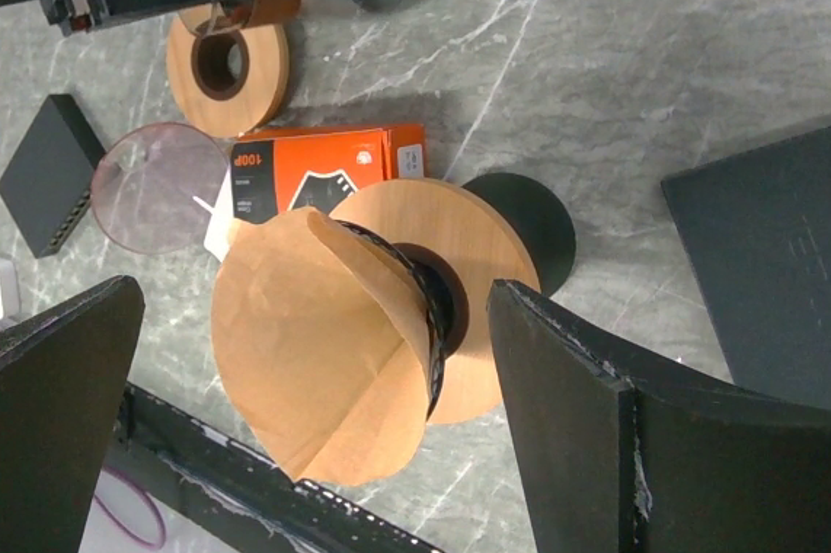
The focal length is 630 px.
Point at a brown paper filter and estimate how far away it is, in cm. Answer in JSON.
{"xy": [320, 338], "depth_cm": 28.2}
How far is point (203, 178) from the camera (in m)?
0.56
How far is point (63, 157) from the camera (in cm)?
63.2
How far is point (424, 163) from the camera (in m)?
0.44
